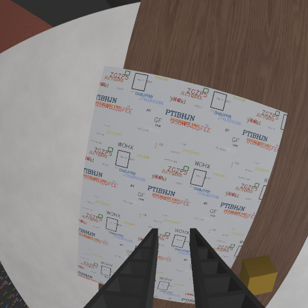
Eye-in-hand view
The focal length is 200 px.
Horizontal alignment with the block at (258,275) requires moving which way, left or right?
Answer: right
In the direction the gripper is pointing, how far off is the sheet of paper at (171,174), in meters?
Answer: 0.096
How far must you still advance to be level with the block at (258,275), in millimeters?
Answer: 58
